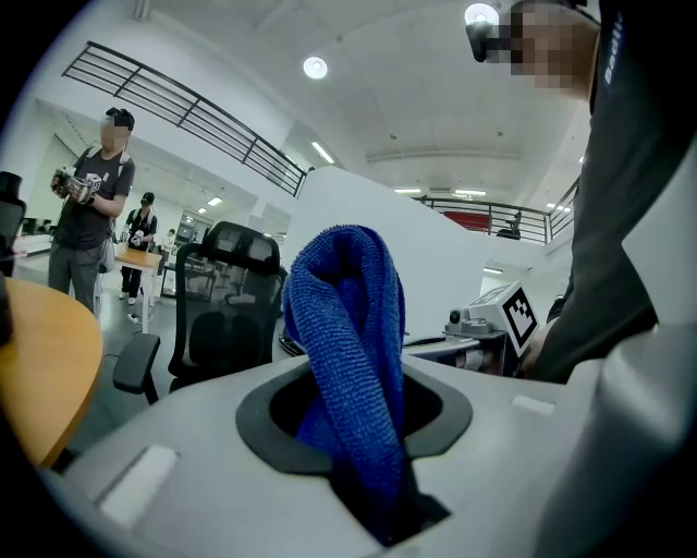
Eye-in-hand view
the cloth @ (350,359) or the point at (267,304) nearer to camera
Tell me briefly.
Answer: The cloth @ (350,359) is closest.
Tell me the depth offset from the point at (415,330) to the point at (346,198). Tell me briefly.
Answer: About 3.1 ft.
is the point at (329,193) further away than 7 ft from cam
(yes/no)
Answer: yes
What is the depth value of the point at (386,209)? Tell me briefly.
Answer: The depth is 8.2 ft.
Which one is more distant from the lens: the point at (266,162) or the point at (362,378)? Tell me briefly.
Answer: I think the point at (266,162).
